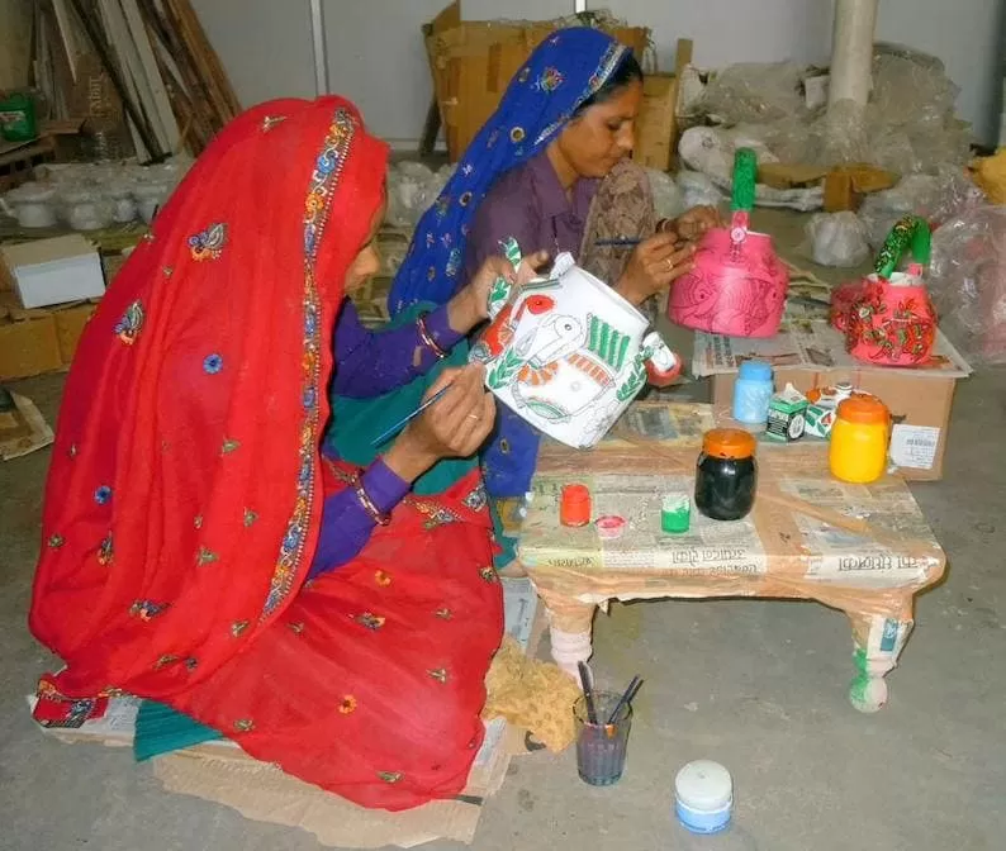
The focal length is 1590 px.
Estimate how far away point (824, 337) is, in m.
2.86
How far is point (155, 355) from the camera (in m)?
1.94
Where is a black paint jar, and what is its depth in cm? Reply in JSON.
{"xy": [726, 474], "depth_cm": 214.7}
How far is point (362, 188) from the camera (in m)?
1.97
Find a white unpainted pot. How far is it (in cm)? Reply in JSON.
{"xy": [569, 352], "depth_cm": 213.5}
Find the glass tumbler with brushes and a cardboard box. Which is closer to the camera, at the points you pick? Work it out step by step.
Glass tumbler with brushes: at (602, 730), depth ≈ 213.2 cm
Cardboard box: at (897, 395), depth ≈ 272.5 cm
Compare the depths: 213.2 < 272.5
Answer: glass tumbler with brushes
